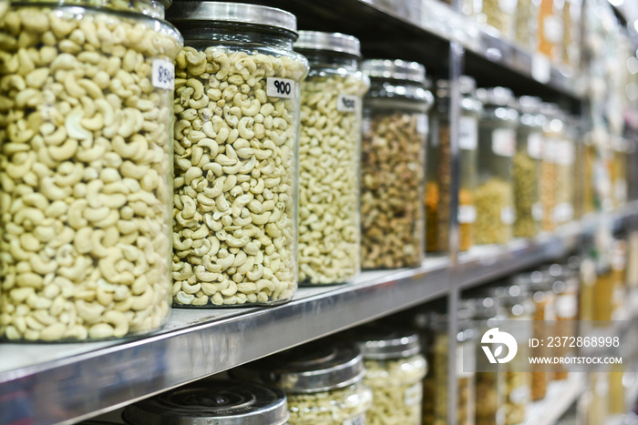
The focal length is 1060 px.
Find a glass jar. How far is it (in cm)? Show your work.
Pixel: (329, 158)
Opposite edges: (327, 282), (331, 33)
Size in the image = √((331 − 327)² + (282 − 33)²) = 249 px
Actual size ≈ 29.8 cm
Depth = focal length × actual size ÷ size in the image = 1060 × 29.8 ÷ 249 = 126.9 cm
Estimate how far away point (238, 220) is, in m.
1.066
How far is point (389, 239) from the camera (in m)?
1.442
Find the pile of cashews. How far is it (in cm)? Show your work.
Pixel: (232, 177)
Opposite edges: (232, 303), (234, 50)
Size in the image = √((234 − 232)² + (303 − 50)²) = 253 px
Actual size ≈ 25.7 cm
Depth = focal length × actual size ÷ size in the image = 1060 × 25.7 ÷ 253 = 107.7 cm
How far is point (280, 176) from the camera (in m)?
1.113
